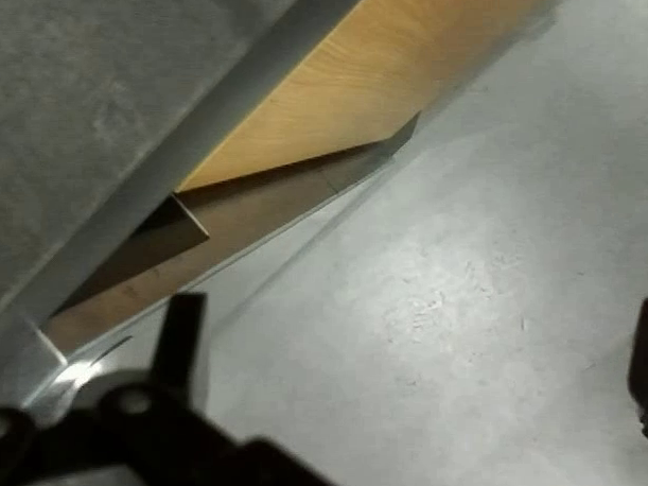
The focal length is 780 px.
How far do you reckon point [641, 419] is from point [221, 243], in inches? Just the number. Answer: 29
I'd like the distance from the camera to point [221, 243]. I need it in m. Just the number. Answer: 0.35
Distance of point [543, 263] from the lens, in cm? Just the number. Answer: 96
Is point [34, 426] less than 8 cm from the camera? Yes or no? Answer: No.
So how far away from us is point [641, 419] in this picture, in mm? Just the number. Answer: 925
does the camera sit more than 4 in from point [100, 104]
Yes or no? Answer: Yes.
